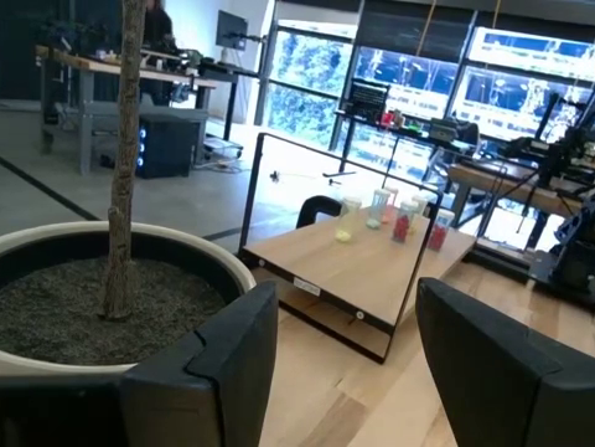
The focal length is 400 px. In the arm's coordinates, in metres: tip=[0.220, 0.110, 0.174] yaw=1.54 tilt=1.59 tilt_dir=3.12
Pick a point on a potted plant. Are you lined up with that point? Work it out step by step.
Potted plant: at (53, 304)
Going straight down, the gripper lands: below the image
Offset right in the image ≈ -0.116 m
Offset up in the image ≈ 0.065 m
Image right, in the arm's axes = (cos(yaw), sin(yaw)) = (cos(1.54), sin(1.54)) = (0.031, 1.000)
Image up, in the arm's axes = (-sin(yaw), cos(yaw)) = (-1.000, 0.031)
Move = offset right · image right + offset up · image up = -0.116 · (0.031, 1.000) + 0.065 · (-1.000, 0.031) = (-0.069, -0.114) m
Target = tip + move = (0.220, 0.110) + (-0.069, -0.114) = (0.151, -0.004) m
Distance to move = √((-0.069)² + (-0.114)²) = 0.133 m
Lined up (within 0.02 m)? 0.133 ≥ 0.02, so no
